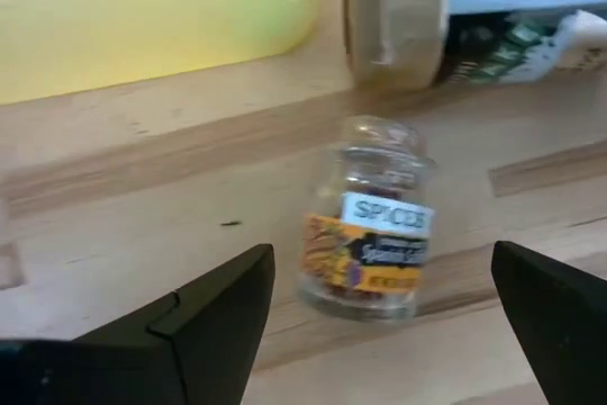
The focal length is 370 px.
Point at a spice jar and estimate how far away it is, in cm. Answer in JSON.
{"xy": [368, 223], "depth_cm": 10.8}
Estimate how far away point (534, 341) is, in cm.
9.5
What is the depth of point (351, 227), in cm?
10.7
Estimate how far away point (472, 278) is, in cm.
14.6
